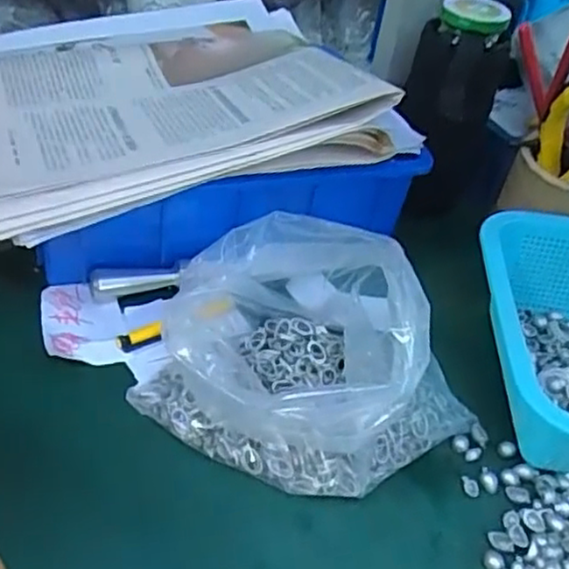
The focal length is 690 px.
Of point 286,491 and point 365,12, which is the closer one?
point 286,491

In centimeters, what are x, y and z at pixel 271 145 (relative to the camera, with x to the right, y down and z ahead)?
(-0.8, -8.5, 42.3)

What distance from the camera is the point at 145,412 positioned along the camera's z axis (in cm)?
40.4

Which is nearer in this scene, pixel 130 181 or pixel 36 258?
pixel 130 181

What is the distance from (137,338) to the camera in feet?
1.44

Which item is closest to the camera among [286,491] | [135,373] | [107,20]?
[286,491]

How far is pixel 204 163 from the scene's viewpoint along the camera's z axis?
1.349 ft

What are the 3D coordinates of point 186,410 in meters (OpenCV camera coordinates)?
(-0.056, 0.073, 0.393)

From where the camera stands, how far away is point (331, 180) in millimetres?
475

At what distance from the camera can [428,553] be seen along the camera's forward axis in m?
0.37

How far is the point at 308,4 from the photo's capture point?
1.79 meters

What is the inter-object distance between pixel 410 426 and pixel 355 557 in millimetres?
83

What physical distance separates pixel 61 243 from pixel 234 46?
208 millimetres

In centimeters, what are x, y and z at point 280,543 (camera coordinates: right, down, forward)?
(-0.3, 13.4, 36.0)

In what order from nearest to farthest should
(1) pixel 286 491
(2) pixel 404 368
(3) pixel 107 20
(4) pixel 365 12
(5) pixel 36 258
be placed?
(2) pixel 404 368, (1) pixel 286 491, (5) pixel 36 258, (3) pixel 107 20, (4) pixel 365 12

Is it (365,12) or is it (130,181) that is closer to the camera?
(130,181)

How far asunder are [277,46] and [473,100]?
0.499ft

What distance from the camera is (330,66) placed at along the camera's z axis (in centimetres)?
50.6

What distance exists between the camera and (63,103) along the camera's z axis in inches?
18.97

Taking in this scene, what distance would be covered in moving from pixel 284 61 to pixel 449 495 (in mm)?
319

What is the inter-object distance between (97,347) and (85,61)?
0.782ft

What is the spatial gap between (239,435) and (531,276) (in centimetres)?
24.0

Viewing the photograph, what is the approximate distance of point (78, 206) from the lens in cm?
38.1
